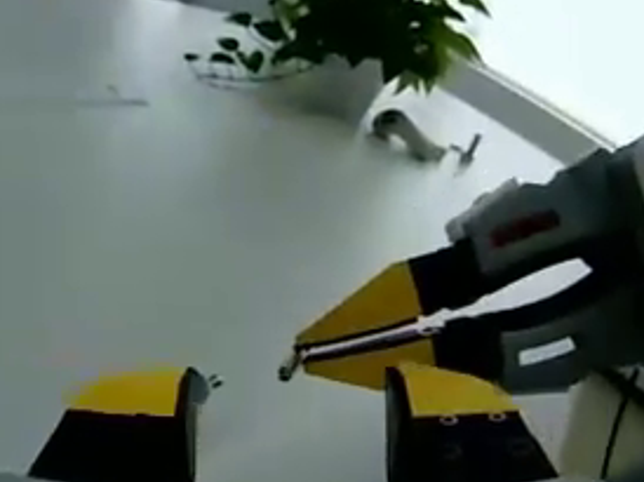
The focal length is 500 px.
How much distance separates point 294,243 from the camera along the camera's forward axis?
449mm

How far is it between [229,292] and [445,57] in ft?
2.360

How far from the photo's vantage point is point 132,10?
35.23 inches

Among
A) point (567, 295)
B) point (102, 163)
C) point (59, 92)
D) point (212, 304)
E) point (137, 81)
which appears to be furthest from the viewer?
point (137, 81)

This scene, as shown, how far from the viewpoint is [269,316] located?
35.2 centimetres

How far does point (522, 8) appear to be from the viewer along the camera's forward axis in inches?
83.58

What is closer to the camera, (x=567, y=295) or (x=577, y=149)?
(x=567, y=295)

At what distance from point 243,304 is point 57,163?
19.8 cm

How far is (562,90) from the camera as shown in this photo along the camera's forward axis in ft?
6.938

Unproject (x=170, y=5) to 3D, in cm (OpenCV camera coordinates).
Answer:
(-37.8, -58.1, 110.2)

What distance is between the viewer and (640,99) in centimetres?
191.9

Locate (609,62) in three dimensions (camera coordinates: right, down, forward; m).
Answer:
(1.385, -0.772, 1.961)

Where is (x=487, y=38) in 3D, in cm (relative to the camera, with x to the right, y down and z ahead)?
(85.4, -98.0, 225.6)

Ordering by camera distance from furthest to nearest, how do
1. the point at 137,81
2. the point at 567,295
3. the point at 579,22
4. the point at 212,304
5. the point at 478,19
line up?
the point at 478,19 > the point at 579,22 > the point at 137,81 > the point at 212,304 > the point at 567,295

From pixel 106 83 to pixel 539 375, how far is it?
563 mm

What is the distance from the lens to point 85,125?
1.445ft

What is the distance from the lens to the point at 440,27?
0.766 meters

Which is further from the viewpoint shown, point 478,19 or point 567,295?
point 478,19

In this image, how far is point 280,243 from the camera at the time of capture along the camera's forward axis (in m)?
0.440

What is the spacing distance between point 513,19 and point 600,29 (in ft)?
1.486

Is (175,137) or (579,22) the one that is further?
(579,22)

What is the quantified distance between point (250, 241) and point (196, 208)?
0.056 m

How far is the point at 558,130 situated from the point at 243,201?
2.072 m
